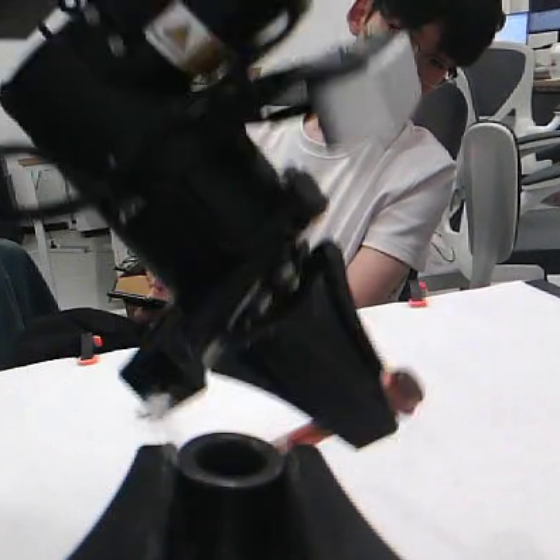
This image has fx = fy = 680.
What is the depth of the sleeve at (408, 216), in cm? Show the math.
True size ≈ 13.9 cm
Edges: (392, 257), (428, 166)
Apparent size = √((428 − 392)² + (257 − 166)²) = 98 px
Distance from the camera = focal length × true size / apparent size = 680 × 13.9 / 98 = 96.4 cm
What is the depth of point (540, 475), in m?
0.416
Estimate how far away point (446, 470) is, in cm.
43.3
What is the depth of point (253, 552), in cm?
10.7
